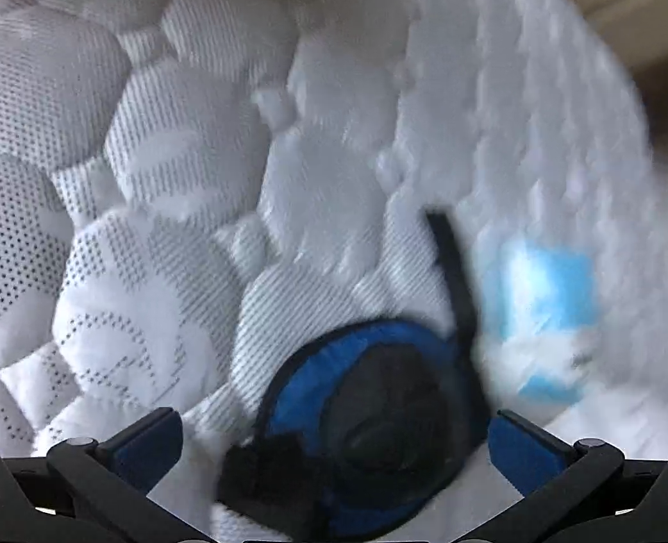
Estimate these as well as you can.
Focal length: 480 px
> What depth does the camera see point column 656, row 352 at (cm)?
About 48.8 centimeters
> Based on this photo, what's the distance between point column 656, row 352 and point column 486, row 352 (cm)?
About 38.0 centimeters
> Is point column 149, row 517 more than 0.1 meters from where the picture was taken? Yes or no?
No
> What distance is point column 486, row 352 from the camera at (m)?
About 0.270 meters
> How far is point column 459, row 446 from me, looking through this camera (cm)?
About 21.1 centimeters
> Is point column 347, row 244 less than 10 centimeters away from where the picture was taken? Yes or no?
No
